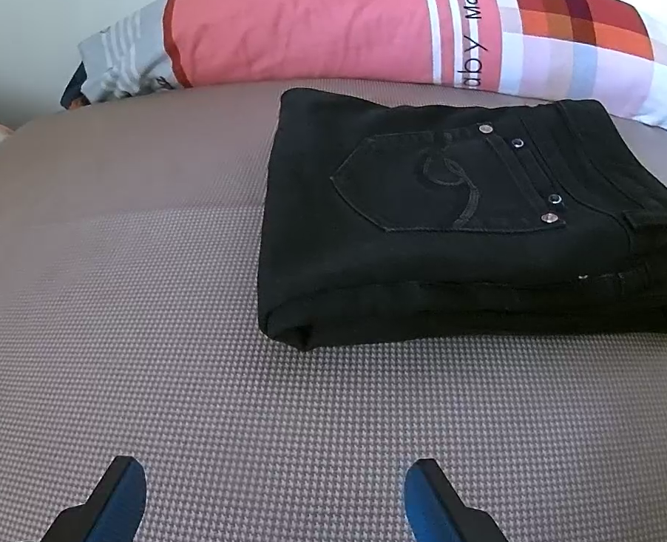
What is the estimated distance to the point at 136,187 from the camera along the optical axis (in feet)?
1.111

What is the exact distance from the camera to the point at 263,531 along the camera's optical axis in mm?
150

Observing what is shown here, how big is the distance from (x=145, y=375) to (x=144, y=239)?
0.375ft

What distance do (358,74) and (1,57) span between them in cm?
56.0

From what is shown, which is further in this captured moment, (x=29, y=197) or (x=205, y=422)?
(x=29, y=197)

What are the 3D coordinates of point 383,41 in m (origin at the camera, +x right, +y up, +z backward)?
(0.060, 0.248, -0.445)

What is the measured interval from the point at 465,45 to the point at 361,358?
37.9cm

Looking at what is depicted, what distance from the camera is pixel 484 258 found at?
22.0 cm

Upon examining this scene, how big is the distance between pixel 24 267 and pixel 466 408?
0.303 metres

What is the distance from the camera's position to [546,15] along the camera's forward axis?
1.301ft

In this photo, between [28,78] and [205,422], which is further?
[28,78]

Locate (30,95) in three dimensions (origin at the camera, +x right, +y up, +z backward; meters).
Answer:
(-0.469, 0.309, -0.577)

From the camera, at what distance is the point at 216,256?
0.885 feet

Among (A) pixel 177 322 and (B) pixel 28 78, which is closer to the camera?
(A) pixel 177 322

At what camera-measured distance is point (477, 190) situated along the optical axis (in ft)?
0.870

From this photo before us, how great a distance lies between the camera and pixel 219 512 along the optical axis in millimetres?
155

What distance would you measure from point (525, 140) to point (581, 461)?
218 millimetres

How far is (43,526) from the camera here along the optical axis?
14.3cm

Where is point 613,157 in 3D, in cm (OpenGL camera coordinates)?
(19.4, 8.5, -26.5)

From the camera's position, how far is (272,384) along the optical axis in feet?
0.661

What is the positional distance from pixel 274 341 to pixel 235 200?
134 millimetres

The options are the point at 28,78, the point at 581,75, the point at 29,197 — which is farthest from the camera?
the point at 28,78

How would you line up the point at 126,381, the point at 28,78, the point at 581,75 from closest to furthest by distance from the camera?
the point at 126,381 < the point at 581,75 < the point at 28,78
